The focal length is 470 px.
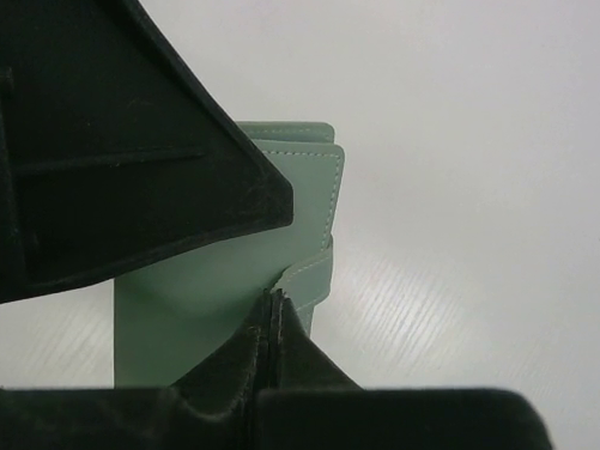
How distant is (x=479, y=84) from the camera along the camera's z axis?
0.409 meters

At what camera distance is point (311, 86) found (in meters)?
0.388

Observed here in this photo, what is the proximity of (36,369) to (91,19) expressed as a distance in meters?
0.318

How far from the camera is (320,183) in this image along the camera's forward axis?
0.160m

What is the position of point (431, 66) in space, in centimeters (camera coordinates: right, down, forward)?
(11.2, -13.4, 40.5)

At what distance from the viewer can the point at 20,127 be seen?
0.293ft

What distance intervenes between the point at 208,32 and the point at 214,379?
0.355 metres

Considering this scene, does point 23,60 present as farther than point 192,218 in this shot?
No

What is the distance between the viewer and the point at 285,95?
1.260 feet

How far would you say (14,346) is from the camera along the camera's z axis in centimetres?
33.3

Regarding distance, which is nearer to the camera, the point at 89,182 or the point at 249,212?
the point at 89,182

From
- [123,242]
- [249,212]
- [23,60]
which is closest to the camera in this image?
[23,60]

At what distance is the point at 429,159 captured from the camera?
394mm

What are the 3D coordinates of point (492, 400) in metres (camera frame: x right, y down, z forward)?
(0.014, 0.013, 0.034)

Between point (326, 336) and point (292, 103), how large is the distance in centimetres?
18.8

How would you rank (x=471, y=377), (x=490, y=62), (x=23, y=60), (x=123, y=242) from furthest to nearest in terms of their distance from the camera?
(x=490, y=62) → (x=471, y=377) → (x=123, y=242) → (x=23, y=60)

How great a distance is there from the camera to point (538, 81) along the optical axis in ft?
1.367

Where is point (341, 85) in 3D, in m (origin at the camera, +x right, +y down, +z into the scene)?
(0.034, -0.114, 0.392)

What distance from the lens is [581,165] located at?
0.413 meters

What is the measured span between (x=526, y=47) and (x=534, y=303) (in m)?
0.224

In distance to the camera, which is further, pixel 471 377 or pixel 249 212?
pixel 471 377

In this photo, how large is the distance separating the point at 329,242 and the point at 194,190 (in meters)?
0.067

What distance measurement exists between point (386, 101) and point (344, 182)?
79mm
